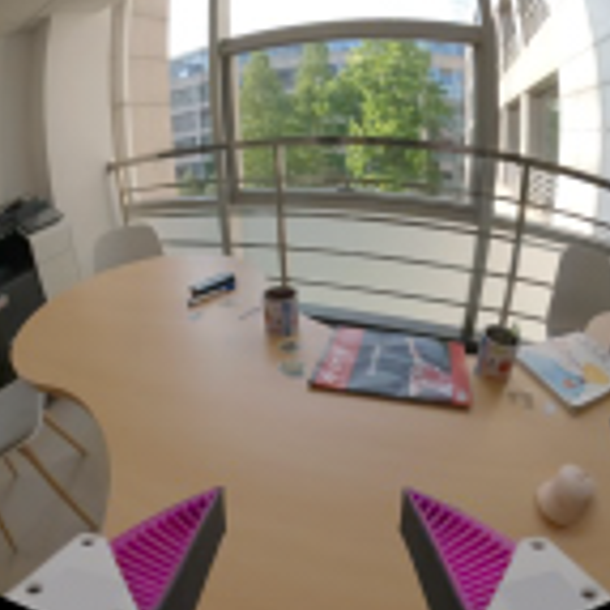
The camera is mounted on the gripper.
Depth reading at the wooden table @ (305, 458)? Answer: About 48.8 cm
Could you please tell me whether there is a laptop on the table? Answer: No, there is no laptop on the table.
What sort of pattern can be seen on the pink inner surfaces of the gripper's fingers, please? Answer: They have a pattern of parallel ridges.
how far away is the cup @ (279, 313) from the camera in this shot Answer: About 77.2 cm
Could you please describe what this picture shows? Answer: A gripper is held over a curved light-wood table with a few items on it, in front of a metal railing and a large window looking out on trees and buildings.
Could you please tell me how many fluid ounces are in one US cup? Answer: 8 fluid ounces
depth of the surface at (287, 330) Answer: About 78.8 cm
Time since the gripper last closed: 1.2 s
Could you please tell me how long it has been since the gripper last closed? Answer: It has been 1.2 seconds since the gripper last closed.
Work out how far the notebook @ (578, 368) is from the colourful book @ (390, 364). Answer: About 41.5 cm
